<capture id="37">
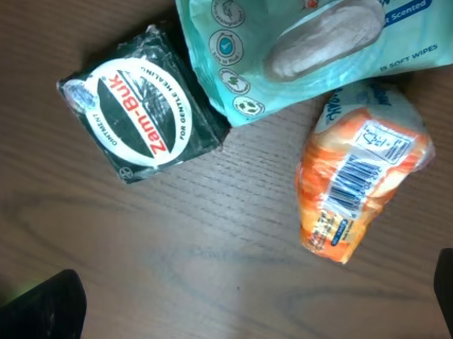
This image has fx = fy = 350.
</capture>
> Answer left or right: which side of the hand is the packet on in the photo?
right
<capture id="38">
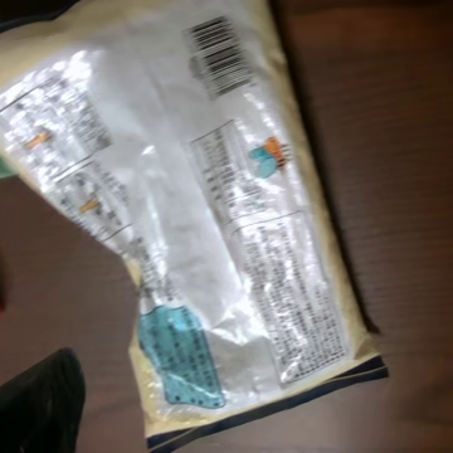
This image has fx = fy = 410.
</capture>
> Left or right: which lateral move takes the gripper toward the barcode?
left
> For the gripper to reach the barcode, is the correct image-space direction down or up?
up
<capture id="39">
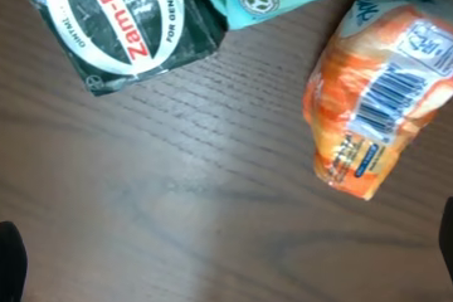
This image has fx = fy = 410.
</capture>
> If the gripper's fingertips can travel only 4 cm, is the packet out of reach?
Yes
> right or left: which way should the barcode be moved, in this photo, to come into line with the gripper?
left
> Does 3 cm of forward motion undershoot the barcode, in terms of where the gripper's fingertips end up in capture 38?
Yes
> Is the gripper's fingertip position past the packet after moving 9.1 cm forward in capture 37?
Yes
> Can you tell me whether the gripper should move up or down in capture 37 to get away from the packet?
down
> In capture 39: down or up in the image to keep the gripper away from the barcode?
down
